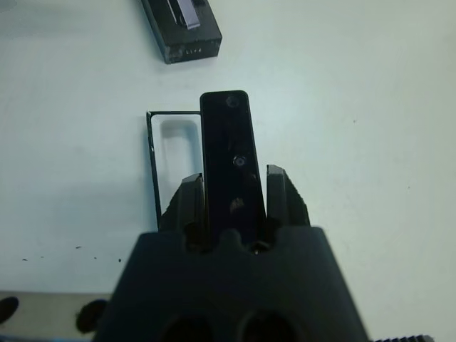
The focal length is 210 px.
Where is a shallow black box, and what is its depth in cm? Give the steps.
Location: (186, 30)
Edges: (154, 32), (216, 22)
Span in pixels = √((216 - 154)² + (32 - 22)²) = 63 px
Actual span ≈ 5.7 cm
Distance from the camera = focal length · actual span / span in pixels = 210 · 5.7 / 63 = 19.0 cm
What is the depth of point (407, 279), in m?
0.25
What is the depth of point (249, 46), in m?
0.23
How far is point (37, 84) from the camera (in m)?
0.17
